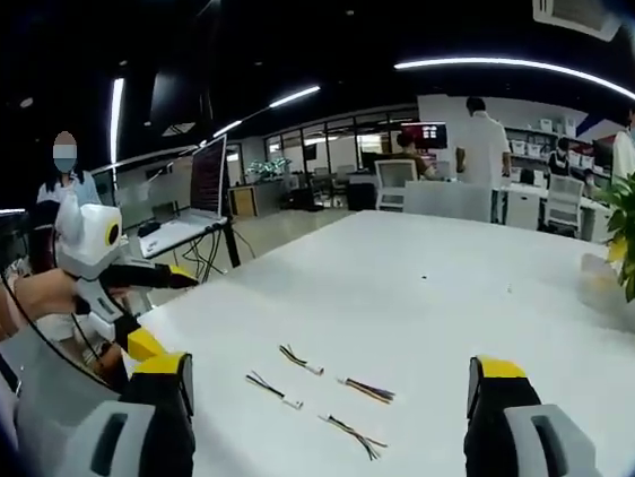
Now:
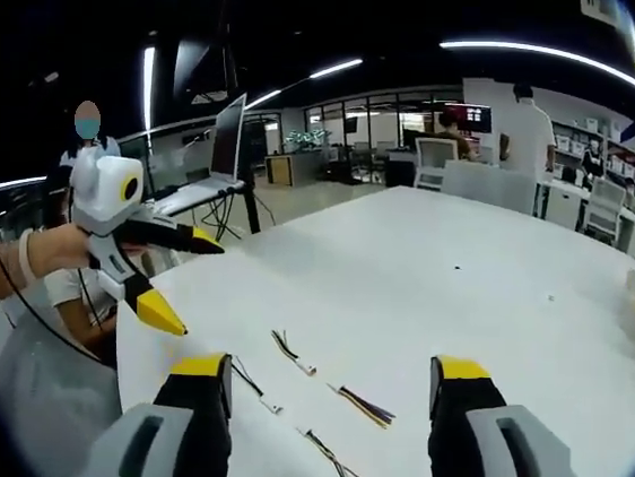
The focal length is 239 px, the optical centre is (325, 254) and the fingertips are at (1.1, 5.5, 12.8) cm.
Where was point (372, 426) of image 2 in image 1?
[378, 404]
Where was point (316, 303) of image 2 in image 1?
[311, 319]
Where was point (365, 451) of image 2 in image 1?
[379, 423]
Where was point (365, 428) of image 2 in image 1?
[374, 407]
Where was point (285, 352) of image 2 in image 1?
[294, 360]
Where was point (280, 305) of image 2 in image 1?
[278, 323]
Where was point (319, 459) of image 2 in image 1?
[343, 436]
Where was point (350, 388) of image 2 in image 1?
[354, 379]
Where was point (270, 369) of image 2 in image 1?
[286, 375]
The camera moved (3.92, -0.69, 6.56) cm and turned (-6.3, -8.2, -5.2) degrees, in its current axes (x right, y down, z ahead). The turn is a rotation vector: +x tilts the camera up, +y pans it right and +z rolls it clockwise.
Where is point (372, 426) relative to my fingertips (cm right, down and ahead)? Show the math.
Same point in image 1: (378, 404)
Lens distortion: too large to triangulate
Estimated depth: about 18.3 cm
Right of the camera: about 4.5 cm
Down from the camera: about 16.6 cm
From the fingertips = (right, down, depth) - fingertips = (4.5, 16.6, 18.3) - (1.1, 5.5, 12.8) = (3.4, 11.1, 5.5) cm
Would the fingertips close on that exact spot? no
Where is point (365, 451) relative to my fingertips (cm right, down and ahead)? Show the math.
Same point in image 1: (379, 423)
Lens distortion: too large to triangulate
Estimated depth: about 16.0 cm
Right of the camera: about 3.6 cm
Down from the camera: about 17.9 cm
From the fingertips = (right, down, depth) - fingertips = (3.6, 17.9, 16.0) - (1.1, 5.5, 12.8) = (2.5, 12.4, 3.2) cm
Would the fingertips close on that exact spot? no
